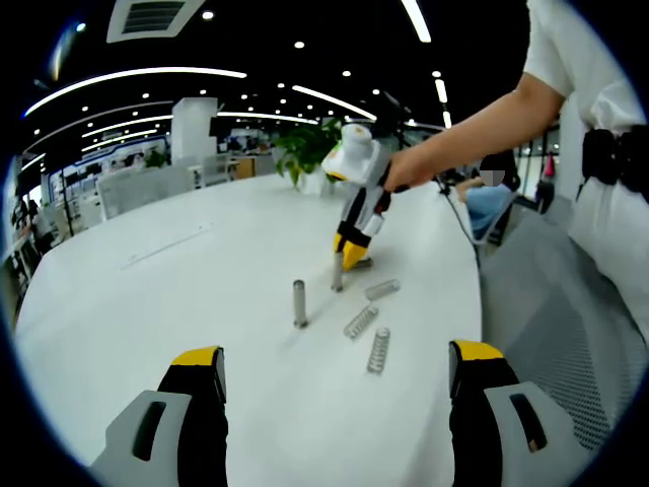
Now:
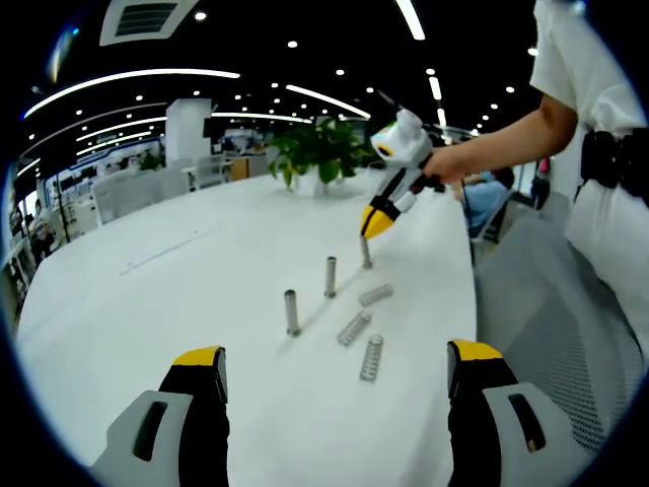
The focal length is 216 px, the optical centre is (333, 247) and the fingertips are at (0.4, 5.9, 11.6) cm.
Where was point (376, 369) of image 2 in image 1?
[383, 361]
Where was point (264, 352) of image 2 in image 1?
[268, 345]
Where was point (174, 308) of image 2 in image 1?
[177, 303]
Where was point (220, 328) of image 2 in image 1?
[224, 322]
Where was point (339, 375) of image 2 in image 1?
[343, 370]
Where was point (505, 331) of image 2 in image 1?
[509, 328]
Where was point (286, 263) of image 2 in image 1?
[292, 257]
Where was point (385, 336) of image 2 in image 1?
[392, 329]
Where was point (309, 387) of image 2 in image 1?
[315, 379]
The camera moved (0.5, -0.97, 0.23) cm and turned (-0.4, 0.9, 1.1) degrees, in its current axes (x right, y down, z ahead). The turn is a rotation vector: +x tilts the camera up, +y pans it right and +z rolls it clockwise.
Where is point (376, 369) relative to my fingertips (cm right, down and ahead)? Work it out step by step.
Match in image 1: (383, 361)
Lens distortion: too large to triangulate
Depth: about 18.7 cm
Right of the camera: about 4.3 cm
Down from the camera: about 12.1 cm
Offset = (right, down, depth) - fingertips = (4.3, 12.1, 18.7) - (0.4, 5.9, 11.6) = (3.9, 6.2, 7.1) cm
Between the fingers? no
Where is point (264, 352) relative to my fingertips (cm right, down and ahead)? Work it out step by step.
Match in image 1: (268, 345)
Lens distortion: too large to triangulate
Depth: about 19.9 cm
Right of the camera: about -7.3 cm
Down from the camera: about 11.0 cm
Offset = (right, down, depth) - fingertips = (-7.3, 11.0, 19.9) - (0.4, 5.9, 11.6) = (-7.7, 5.1, 8.3) cm
Between the fingers? no
